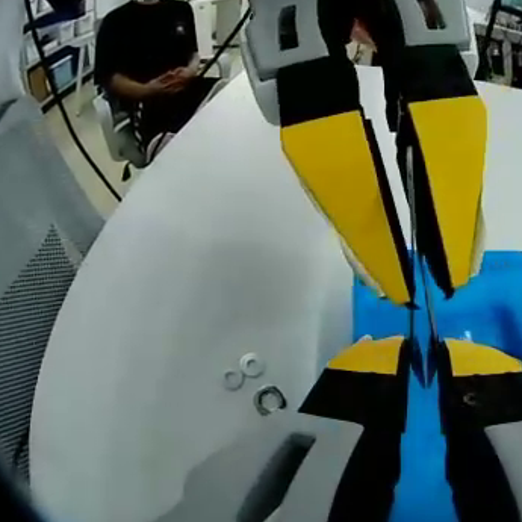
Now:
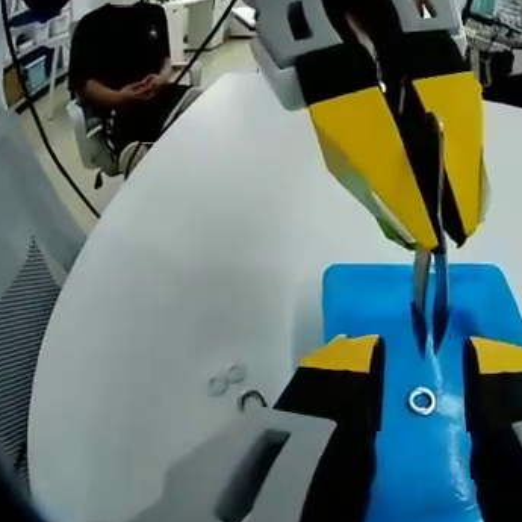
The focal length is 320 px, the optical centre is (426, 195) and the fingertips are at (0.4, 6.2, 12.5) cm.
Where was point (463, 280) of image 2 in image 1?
[508, 268]
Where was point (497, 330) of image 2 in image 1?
out of view
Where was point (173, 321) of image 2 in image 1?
[190, 312]
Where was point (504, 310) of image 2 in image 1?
out of view
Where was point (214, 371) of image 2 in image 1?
[230, 364]
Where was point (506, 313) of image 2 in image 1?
out of view
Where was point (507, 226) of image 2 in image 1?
out of view
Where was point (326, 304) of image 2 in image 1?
[356, 301]
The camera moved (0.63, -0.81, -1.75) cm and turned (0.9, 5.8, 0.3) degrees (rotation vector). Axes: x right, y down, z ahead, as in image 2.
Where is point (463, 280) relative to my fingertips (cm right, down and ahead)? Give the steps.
Same point in image 1: (508, 268)
Lens distortion: too large to triangulate
Depth by eye ≈ 21.9 cm
Right of the camera ≈ 2.6 cm
Down from the camera ≈ 6.0 cm
Offset = (right, down, depth) − fingertips = (2.6, 6.0, 21.9) − (0.4, 6.2, 12.5) = (2.2, -0.2, 9.4) cm
Is that point where the fingertips would close? no
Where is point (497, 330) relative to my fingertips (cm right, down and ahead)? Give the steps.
Same point in image 1: out of view, so can't triangulate
Depth by eye ≈ 20.3 cm
Right of the camera ≈ 4.8 cm
Down from the camera ≈ 9.3 cm
Offset = (right, down, depth) − fingertips = (4.8, 9.3, 20.3) − (0.4, 6.2, 12.5) = (4.4, 3.1, 7.8) cm
Is that point where the fingertips would close? no
